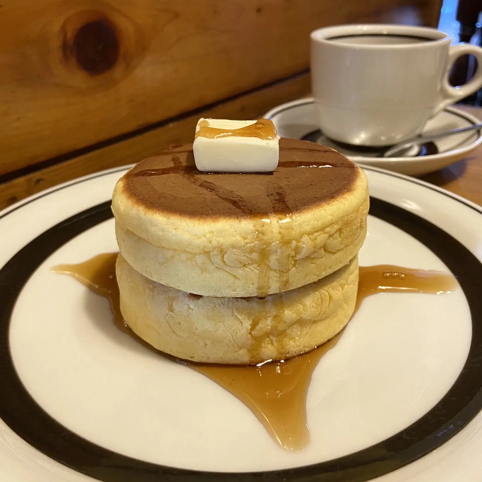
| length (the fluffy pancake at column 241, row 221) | 102 millimetres |
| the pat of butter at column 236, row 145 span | 37 millimetres |
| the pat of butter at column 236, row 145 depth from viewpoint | 299 millimetres |
